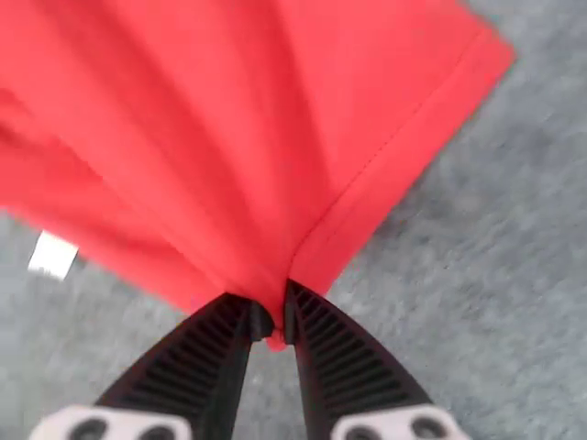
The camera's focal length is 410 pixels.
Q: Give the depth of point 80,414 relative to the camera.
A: Depth: 7.1 cm.
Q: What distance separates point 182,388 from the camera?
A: Its depth is about 8.4 cm.
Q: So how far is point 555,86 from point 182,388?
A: Roughly 16.2 cm.
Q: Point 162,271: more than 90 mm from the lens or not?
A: yep
